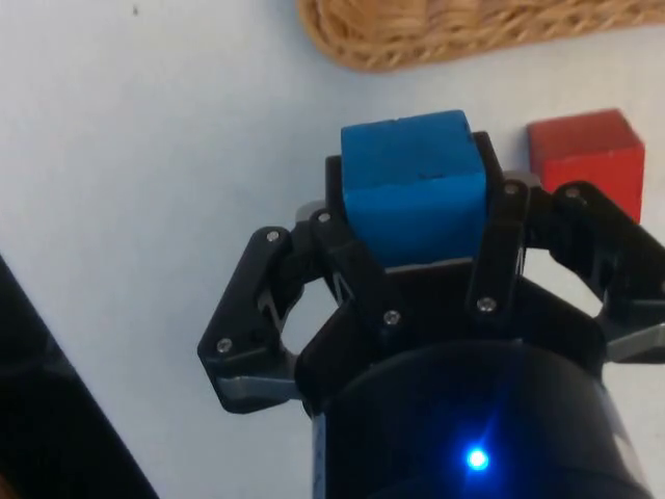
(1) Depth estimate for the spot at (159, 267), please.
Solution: 0.451 metres.
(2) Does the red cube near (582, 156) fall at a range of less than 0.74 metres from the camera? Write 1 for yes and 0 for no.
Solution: 1
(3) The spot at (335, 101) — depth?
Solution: 0.368 metres.
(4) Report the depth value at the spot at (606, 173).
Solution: 0.327 metres.
